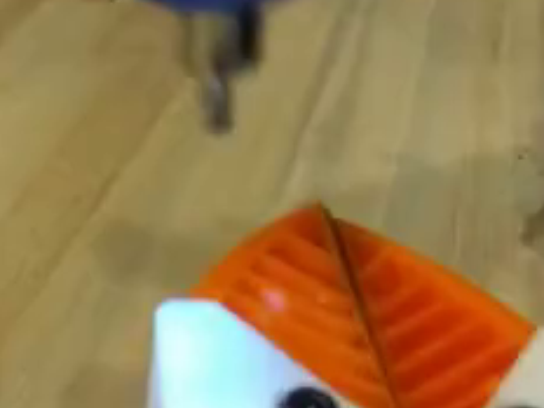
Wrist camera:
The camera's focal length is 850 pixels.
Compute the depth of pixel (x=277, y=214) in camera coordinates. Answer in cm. about 47.6 centimetres
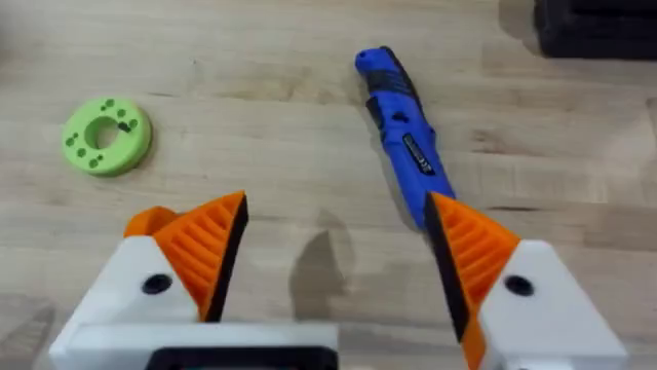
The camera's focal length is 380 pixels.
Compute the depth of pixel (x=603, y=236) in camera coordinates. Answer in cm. about 38.0 centimetres
